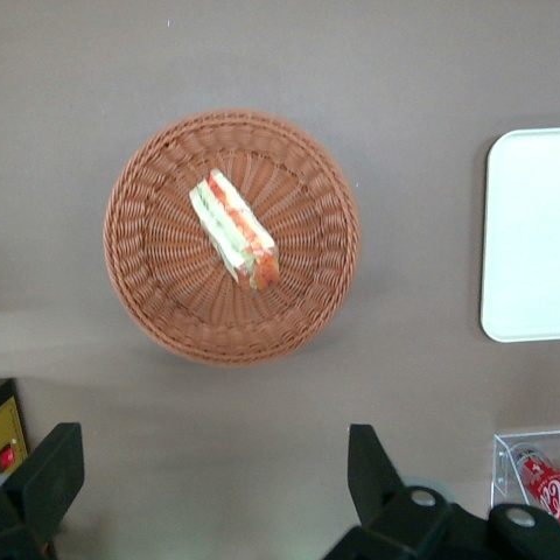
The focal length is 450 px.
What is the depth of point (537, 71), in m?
0.536
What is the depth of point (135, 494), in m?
0.639
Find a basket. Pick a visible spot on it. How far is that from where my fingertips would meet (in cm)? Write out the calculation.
Where the fingertips would meet: at (219, 431), depth ≈ 16.3 cm
Basket: at (173, 285), depth ≈ 56.9 cm
Ahead = object depth − fingertip depth = 56.9 − 16.3 = 40.6 cm
Right of the fingertips ≈ -8.8 cm
Down from the fingertips ≈ -5.3 cm
Distance = √(ahead² + right² + down²) = √(40.6² + (-8.8)² + (-5.3)²) = 41.9 cm
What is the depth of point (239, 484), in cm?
63.8
